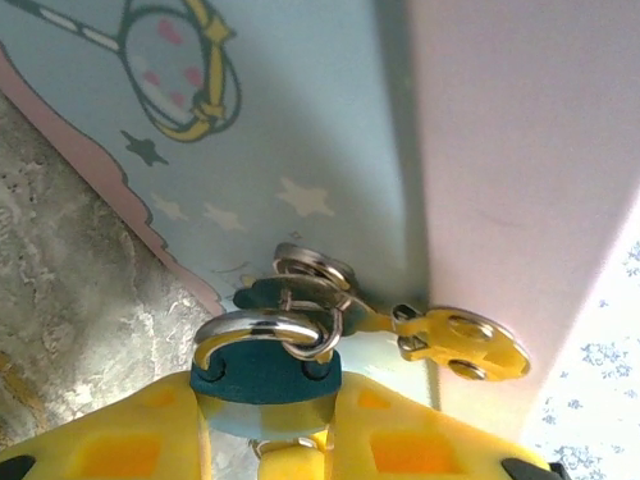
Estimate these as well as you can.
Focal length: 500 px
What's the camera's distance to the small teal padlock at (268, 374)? 8.4 centimetres from the camera.
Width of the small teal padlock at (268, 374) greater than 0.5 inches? yes
